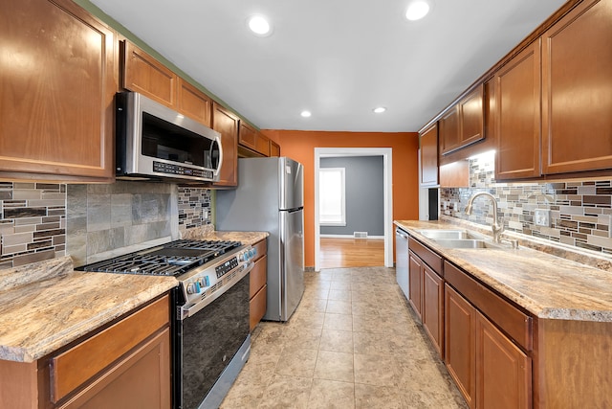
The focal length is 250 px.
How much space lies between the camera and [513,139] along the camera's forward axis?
1.61 meters

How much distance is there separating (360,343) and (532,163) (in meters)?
1.83

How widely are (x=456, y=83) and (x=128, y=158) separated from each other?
9.01ft

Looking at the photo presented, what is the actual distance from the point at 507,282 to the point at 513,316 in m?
0.16

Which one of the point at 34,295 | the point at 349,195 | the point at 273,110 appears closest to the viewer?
the point at 34,295

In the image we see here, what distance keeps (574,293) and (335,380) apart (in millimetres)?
1460

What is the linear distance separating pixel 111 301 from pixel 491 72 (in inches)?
102

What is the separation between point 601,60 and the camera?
1.06 metres

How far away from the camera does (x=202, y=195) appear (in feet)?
8.43

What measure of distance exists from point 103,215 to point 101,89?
75 centimetres

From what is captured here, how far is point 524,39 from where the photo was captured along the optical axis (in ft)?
4.82

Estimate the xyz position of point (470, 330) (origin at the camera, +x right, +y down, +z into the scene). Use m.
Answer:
(0.90, 0.69, 1.39)

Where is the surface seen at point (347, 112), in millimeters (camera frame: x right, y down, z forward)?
(534, -1179, 3264)

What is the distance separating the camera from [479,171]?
2543 millimetres

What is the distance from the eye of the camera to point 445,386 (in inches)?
67.7

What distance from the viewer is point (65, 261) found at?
4.25ft

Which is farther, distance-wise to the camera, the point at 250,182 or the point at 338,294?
the point at 338,294

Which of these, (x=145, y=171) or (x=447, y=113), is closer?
(x=145, y=171)

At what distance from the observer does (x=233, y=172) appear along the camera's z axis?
8.05 feet

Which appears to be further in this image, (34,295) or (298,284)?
(298,284)

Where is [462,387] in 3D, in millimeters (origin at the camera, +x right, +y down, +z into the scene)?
(915, 1069, 1487)

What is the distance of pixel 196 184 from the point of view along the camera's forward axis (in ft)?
6.68

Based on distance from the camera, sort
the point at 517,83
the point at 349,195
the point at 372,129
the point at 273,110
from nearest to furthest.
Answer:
the point at 517,83 < the point at 273,110 < the point at 372,129 < the point at 349,195
